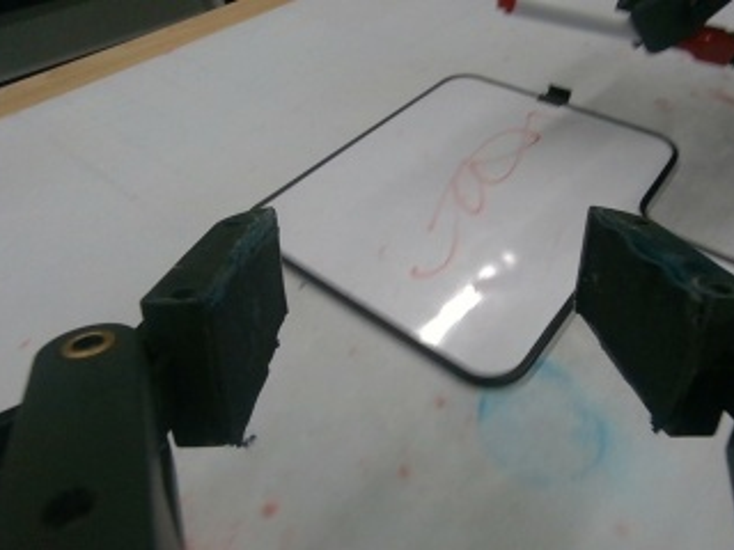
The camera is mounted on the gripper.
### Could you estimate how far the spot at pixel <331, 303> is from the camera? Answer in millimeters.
219mm

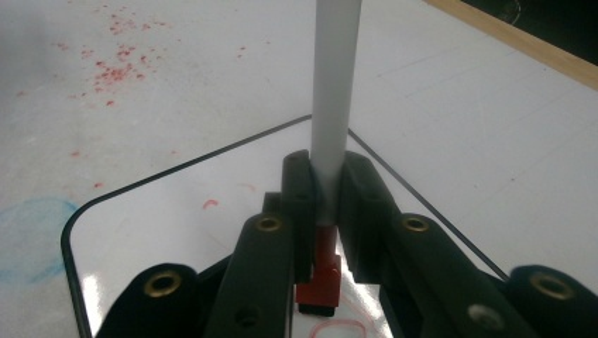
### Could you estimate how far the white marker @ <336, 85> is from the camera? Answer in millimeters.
83mm

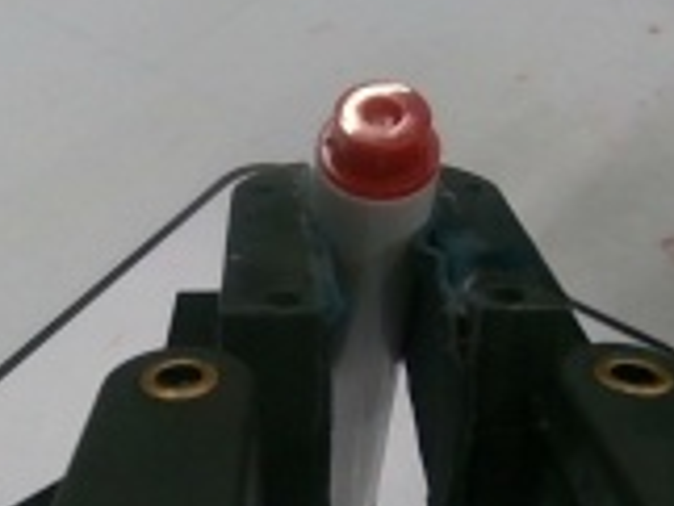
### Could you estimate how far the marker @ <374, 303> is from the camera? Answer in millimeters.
105mm

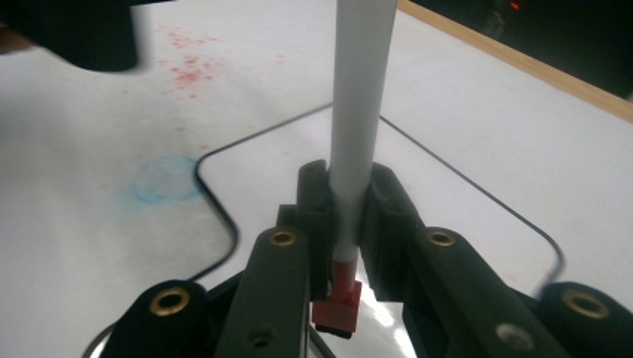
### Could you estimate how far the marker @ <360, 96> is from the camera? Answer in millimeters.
74mm

